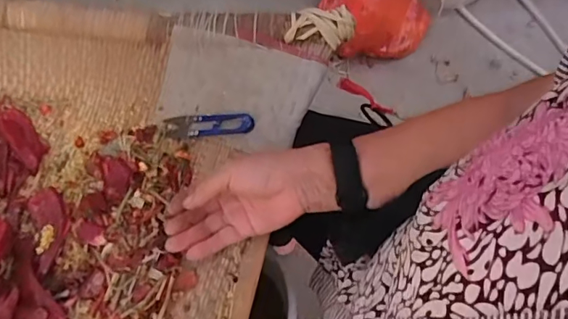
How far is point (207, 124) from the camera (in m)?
0.548
